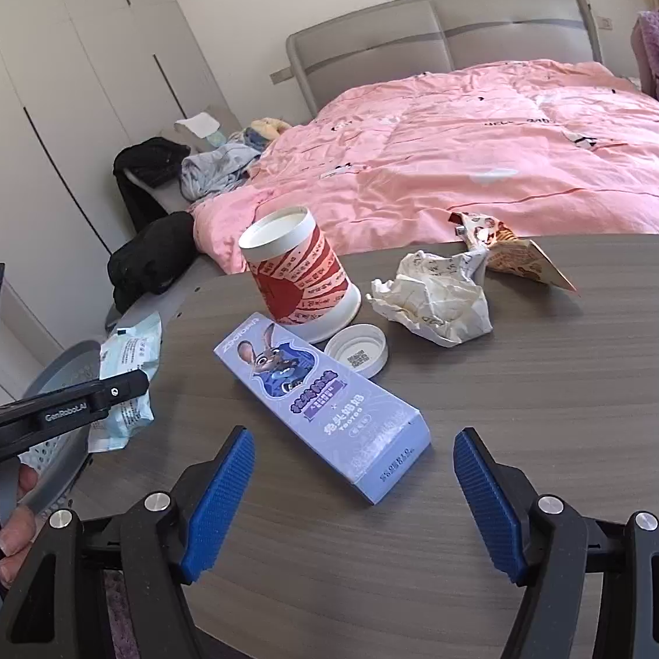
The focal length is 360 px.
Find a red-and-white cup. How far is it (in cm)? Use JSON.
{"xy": [310, 296], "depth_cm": 23.2}
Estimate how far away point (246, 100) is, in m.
2.114
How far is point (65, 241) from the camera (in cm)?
116.0
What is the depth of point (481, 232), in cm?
25.6
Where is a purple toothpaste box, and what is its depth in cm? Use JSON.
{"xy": [369, 435], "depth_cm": 15.1}
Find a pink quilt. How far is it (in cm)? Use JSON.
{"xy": [543, 146], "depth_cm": 57.0}
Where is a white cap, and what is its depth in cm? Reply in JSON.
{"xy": [359, 346], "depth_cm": 23.2}
